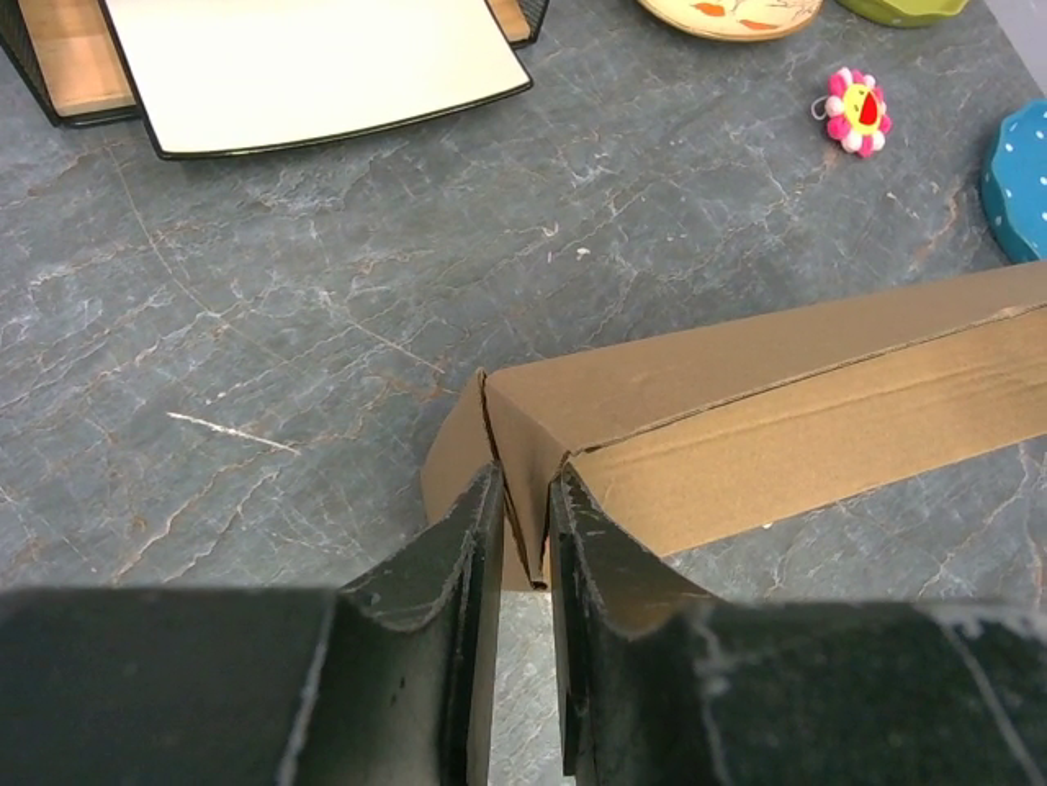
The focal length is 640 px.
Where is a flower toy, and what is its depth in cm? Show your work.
Pixel: (856, 107)
Opposite edges: (829, 77), (882, 148)
Apparent span = sqrt((882 - 829)^2 + (148 - 77)^2) = 89 px
Actual span: about 6.9 cm
Depth = focal length * actual span / apparent span = 640 * 6.9 / 89 = 49.6 cm
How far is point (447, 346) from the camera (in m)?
0.37
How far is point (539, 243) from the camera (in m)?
0.40
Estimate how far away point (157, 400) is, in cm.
32.4
